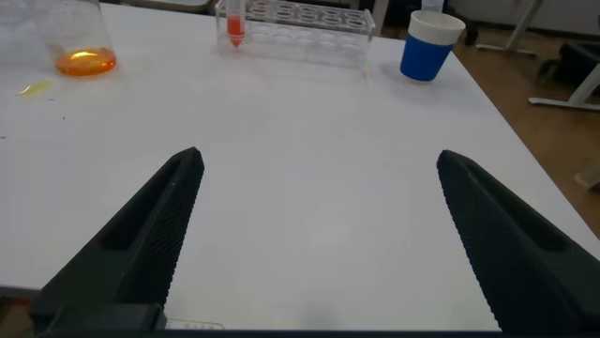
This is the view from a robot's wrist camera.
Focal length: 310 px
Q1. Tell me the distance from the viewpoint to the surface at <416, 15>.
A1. About 18.0 inches.

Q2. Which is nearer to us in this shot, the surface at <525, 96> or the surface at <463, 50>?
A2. The surface at <525, 96>.

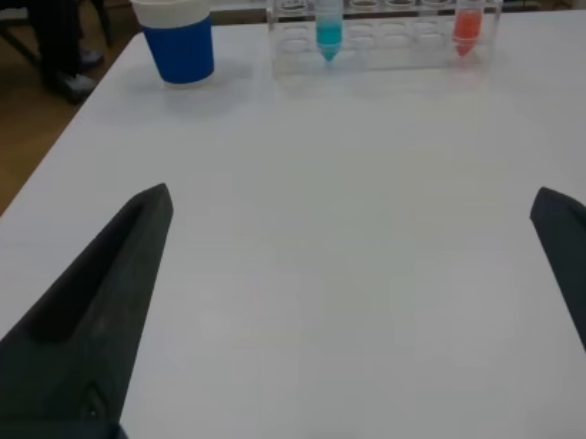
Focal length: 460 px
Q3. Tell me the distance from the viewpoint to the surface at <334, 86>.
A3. About 18.9 inches.

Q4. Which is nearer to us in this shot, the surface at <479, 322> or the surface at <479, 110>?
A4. The surface at <479, 322>.

